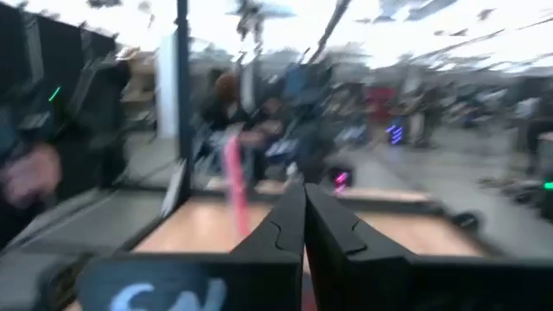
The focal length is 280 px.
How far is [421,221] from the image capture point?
31.20 inches

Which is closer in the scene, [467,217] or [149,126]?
[467,217]

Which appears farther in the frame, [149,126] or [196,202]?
[149,126]

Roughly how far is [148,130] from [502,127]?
19.676 ft

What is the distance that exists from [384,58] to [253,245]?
5309mm

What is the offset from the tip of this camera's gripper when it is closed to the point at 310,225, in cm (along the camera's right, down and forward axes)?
(0.1, 0.4, -2.0)

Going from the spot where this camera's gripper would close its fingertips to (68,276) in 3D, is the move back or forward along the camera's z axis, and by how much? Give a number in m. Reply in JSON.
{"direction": "forward", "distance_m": 0.317}

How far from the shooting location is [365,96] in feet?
16.101

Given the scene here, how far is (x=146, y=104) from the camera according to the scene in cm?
453.2

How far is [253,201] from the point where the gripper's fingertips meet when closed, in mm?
794

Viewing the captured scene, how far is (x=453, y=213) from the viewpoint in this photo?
785 mm

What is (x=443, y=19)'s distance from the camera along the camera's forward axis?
179.78 inches

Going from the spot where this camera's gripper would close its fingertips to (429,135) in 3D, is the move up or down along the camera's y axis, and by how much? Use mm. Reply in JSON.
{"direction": "up", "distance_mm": 365}

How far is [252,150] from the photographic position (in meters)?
2.402

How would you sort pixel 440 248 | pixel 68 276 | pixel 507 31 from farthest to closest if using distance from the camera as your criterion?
pixel 507 31, pixel 440 248, pixel 68 276

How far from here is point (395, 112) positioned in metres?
4.957

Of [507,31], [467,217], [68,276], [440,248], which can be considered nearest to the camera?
[68,276]

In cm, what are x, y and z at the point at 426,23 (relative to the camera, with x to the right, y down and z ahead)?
(249.5, -216.6, 459.7)

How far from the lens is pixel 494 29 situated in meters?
4.447

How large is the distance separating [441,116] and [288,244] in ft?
18.710

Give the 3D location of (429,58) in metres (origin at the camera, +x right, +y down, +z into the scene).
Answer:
(2.598, -1.632, 4.714)

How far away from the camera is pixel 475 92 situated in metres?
4.743

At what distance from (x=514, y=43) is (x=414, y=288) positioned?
6039mm

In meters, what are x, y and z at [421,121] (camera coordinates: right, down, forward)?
(2.592, -0.590, 4.969)

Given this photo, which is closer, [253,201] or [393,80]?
[253,201]

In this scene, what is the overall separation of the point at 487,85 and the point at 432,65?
3.255ft

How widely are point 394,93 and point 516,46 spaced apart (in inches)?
75.98
